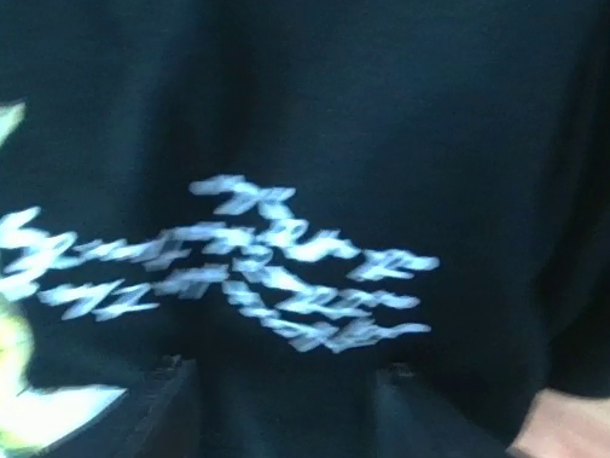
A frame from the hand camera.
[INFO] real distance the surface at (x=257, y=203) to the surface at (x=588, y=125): 5.0 cm
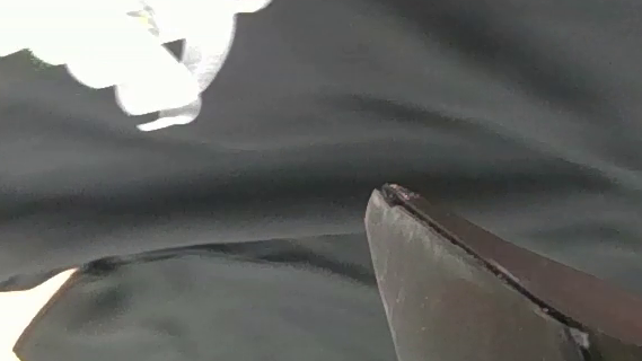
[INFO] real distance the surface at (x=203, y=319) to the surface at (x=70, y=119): 10.7 cm
